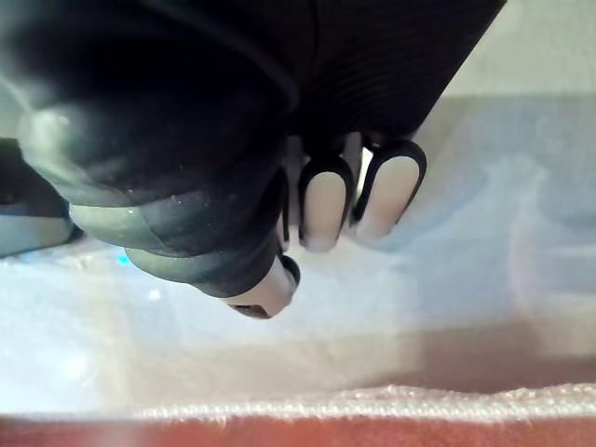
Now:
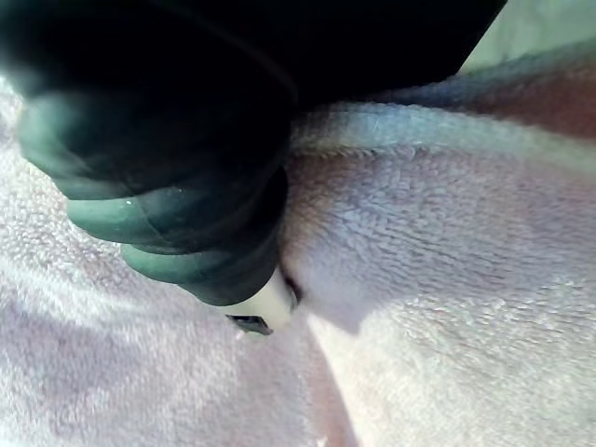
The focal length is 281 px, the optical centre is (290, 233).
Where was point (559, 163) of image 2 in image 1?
out of view
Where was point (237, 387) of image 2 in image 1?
out of view
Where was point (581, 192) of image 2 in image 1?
out of view
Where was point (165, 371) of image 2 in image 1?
out of view
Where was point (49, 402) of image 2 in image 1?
out of view
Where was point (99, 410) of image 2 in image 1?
out of view
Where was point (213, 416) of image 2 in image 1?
out of view
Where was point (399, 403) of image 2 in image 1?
out of view
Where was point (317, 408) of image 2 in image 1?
out of view
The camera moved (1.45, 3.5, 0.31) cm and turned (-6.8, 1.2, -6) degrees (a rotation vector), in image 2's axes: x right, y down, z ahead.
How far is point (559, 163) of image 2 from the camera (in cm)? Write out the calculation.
Match in image 1: out of view, so can't triangulate
Estimated depth ~ 8.3 cm
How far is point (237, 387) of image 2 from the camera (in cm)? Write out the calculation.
Match in image 1: out of view, so can't triangulate
Estimated depth ~ 11.1 cm
